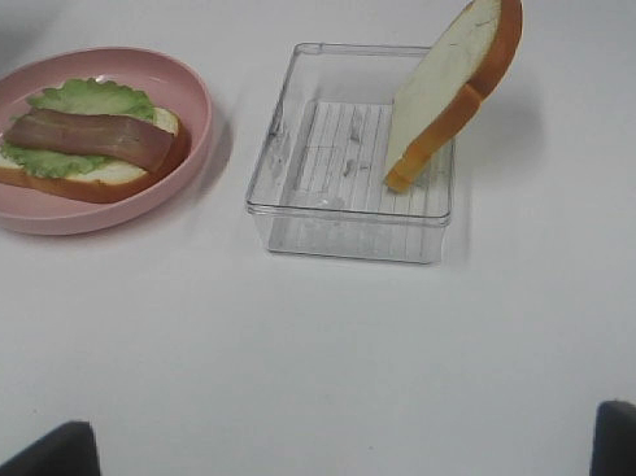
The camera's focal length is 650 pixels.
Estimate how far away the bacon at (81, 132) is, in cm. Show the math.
True size ≈ 11.9 cm
Edges: (17, 120), (168, 149)
Size in the image = sqrt((168 - 17)^2 + (149 - 120)^2) = 154 px
Depth = focal length * true size / size in the image = 650 * 11.9 / 154 = 50.2 cm
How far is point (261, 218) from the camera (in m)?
0.421
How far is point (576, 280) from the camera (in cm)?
42.1
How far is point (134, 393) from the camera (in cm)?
38.6
